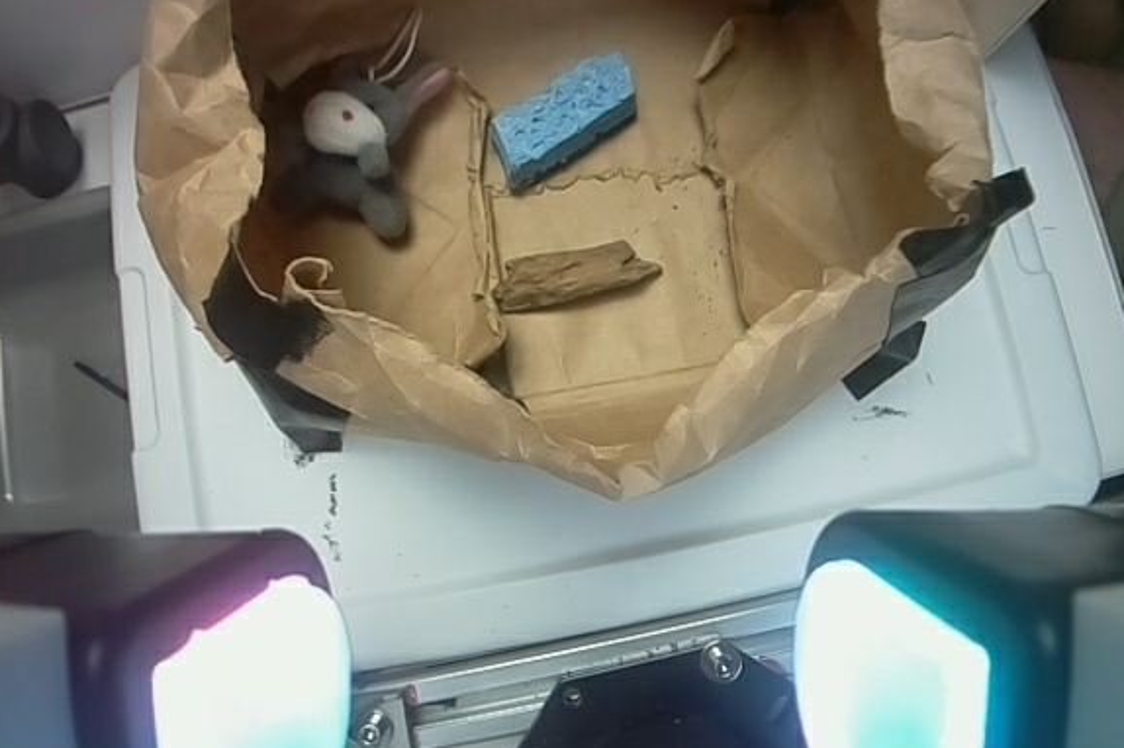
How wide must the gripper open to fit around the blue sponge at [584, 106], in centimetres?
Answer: 3 centimetres
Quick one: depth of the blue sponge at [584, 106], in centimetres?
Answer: 28 centimetres
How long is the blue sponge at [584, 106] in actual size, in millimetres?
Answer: 66 millimetres
